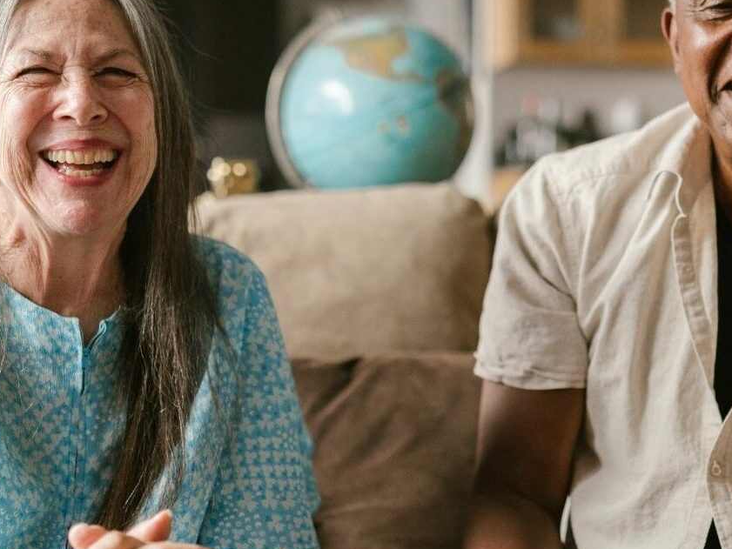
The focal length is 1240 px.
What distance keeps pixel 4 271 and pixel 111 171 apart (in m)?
0.16

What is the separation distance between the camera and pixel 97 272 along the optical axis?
4.29ft

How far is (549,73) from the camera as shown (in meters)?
5.62

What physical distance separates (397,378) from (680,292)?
455 mm

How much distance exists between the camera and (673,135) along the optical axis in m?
1.45

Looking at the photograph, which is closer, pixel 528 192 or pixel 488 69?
pixel 528 192

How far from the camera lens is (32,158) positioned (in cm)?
125

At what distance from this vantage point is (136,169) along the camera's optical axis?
127 centimetres

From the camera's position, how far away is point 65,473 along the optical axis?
1269 mm

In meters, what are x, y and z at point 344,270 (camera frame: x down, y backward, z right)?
(-0.01, -1.80, -0.03)

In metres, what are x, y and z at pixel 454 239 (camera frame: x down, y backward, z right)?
(-0.05, -1.83, 0.13)

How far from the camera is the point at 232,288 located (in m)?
1.38

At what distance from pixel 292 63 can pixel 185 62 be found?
0.65 metres

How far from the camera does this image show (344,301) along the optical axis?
5.87 feet

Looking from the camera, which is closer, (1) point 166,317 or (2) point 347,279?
(1) point 166,317

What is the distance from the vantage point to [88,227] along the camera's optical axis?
1.23m

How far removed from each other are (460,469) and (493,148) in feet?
13.7

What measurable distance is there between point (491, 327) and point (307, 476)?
27cm

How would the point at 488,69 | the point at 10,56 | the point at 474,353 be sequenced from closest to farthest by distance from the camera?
the point at 10,56
the point at 474,353
the point at 488,69

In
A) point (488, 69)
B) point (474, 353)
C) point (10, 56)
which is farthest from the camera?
point (488, 69)

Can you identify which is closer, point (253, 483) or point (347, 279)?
point (253, 483)

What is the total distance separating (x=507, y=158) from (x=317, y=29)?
3350 mm

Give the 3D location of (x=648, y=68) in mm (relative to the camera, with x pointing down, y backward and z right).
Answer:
(-920, -5501, 1261)
